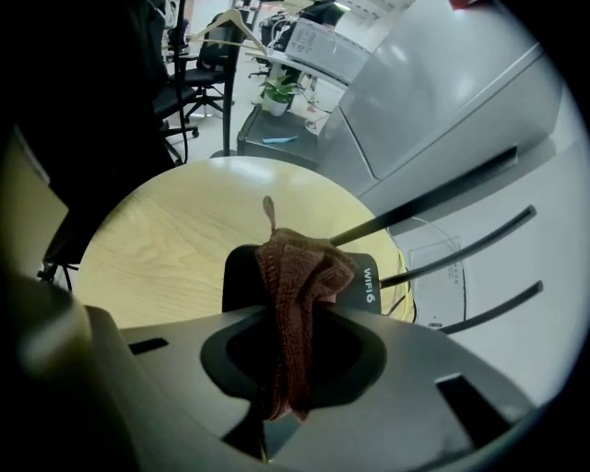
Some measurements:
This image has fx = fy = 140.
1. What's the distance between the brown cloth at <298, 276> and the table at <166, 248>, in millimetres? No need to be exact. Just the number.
149
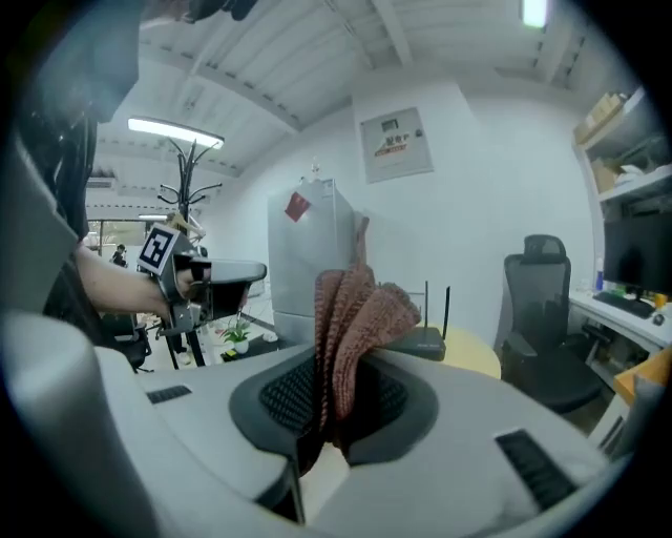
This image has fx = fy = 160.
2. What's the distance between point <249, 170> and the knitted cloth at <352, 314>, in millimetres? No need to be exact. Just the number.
3084
